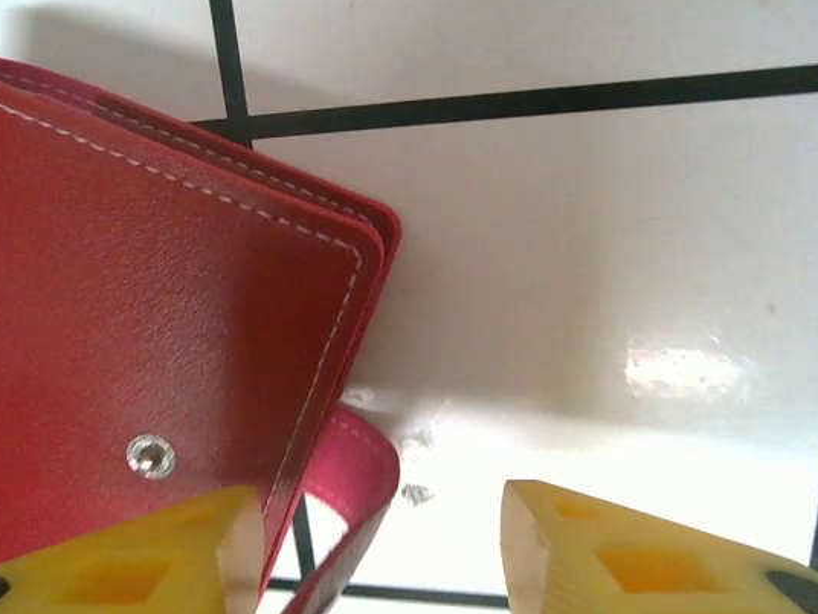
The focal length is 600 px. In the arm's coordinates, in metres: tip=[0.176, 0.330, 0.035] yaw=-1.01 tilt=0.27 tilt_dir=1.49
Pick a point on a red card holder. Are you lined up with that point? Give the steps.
Red card holder: pixel (159, 284)
Where the gripper would land: (407, 433)
Offset right in the picture ~ -0.035 m
Offset up in the picture ~ 0.035 m
Picture right, in the arm's axes = (cos(yaw), sin(yaw)) = (cos(-1.01), sin(-1.01)) = (0.532, -0.847)
Picture up, in the arm's axes = (-sin(yaw), cos(yaw)) = (0.847, 0.532)
Move = offset right * picture right + offset up * picture up = -0.035 * (0.532, -0.847) + 0.035 * (0.847, 0.532) = (0.011, 0.048) m
New position = tip + move = (0.176, 0.330) + (0.011, 0.048) = (0.187, 0.378) m
Distance to move = sqrt(0.011**2 + 0.048**2) = 0.049 m
Lined up (within 0.02 m)? 0.049 >= 0.02, so no
